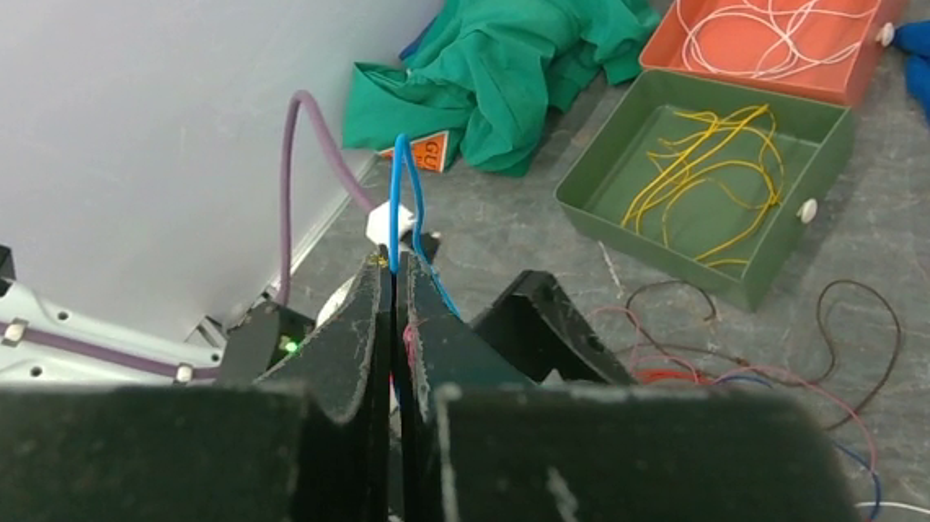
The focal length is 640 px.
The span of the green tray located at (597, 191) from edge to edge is 0.203 m.
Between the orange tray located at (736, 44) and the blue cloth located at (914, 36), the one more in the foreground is the blue cloth.
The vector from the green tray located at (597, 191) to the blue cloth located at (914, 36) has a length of 0.313 m.
